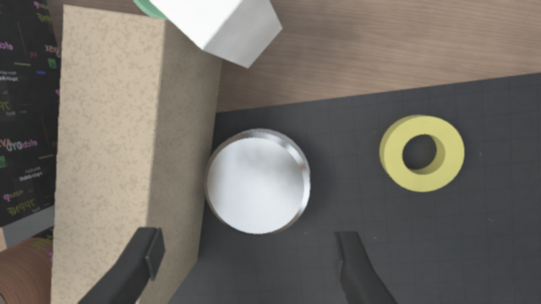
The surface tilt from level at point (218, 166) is 0°.
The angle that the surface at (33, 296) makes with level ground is 90°.
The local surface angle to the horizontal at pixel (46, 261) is 90°.
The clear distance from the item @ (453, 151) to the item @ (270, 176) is 6 centimeters.
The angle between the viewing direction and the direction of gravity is 12°.
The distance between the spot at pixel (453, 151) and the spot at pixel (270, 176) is 14 centimeters.
